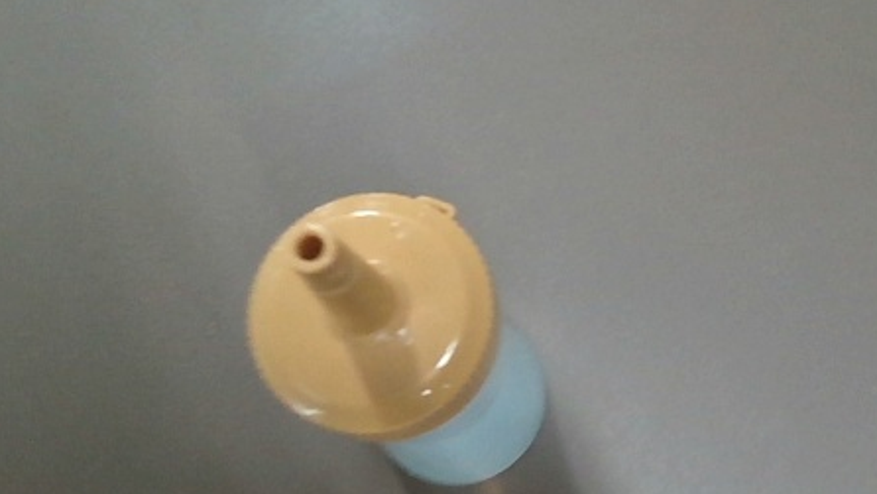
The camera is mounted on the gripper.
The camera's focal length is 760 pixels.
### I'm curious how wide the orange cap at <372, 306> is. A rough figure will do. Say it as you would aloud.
Fifty-six millimetres

